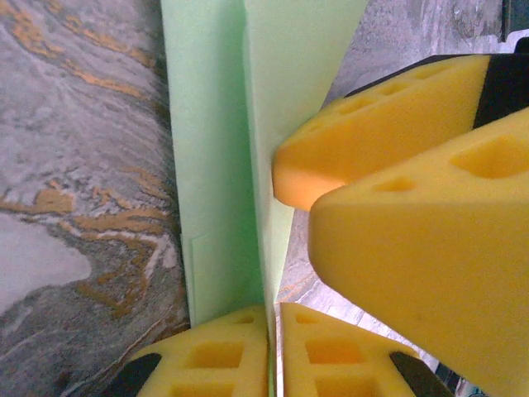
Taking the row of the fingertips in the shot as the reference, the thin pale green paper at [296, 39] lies above it.
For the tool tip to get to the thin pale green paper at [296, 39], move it 1 cm to the right, 7 cm up and 3 cm forward.
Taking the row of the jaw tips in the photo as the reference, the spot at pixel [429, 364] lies below it.
